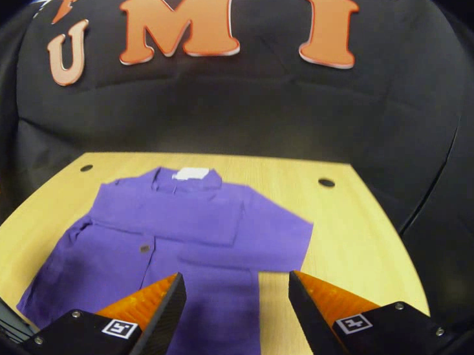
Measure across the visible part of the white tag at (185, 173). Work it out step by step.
Actual span ≈ 9.6 cm
Edge pixels: (174, 173), (207, 173)
Span in the image = 207 − 174 = 33 px
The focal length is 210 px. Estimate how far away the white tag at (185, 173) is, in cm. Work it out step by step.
Distance from the camera = focal length × actual span / span in the image = 210 × 9.6 / 33 = 61.1 cm
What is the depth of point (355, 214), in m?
0.445
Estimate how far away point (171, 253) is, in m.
0.333
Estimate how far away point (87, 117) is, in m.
0.589
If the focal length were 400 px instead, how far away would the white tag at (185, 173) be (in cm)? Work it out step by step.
Distance from the camera = focal length × actual span / span in the image = 400 × 9.6 / 33 = 116.4 cm
